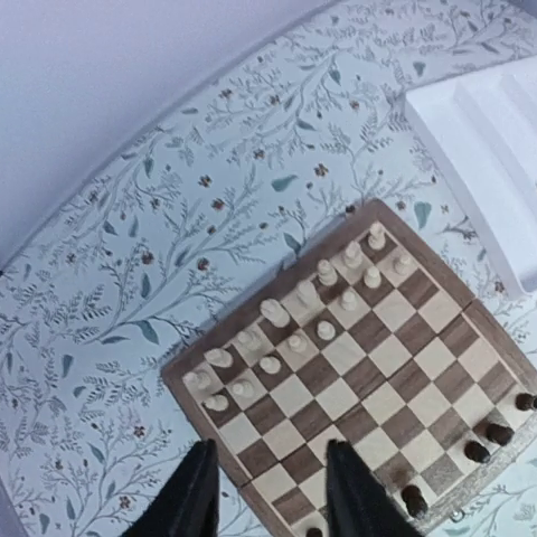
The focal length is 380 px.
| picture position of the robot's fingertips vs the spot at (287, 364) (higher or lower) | lower |
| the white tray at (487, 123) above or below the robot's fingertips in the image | above |
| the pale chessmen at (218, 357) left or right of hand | left |
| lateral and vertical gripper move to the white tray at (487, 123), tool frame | 0.25 meters to the right; 0.07 meters up |
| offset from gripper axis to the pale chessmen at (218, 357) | 0.05 meters to the left; 0.13 meters down |
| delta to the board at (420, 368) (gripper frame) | 0.13 meters to the right; 0.13 meters down; 0.18 meters forward |
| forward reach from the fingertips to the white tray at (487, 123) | 0.35 meters |
